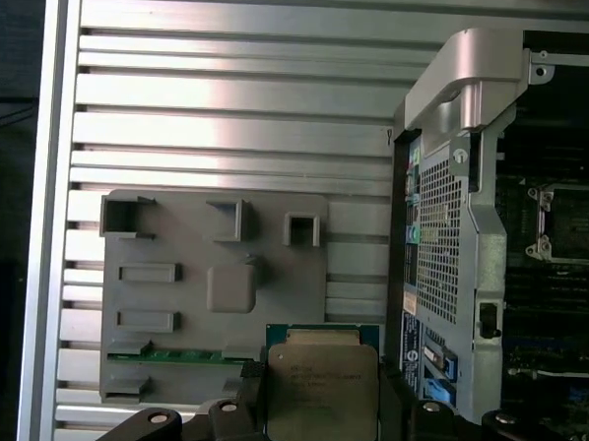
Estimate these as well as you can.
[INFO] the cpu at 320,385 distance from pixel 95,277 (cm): 32.2
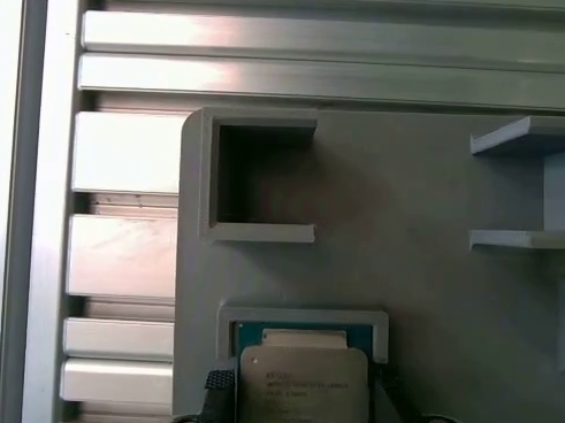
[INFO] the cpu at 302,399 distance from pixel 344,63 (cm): 12.3
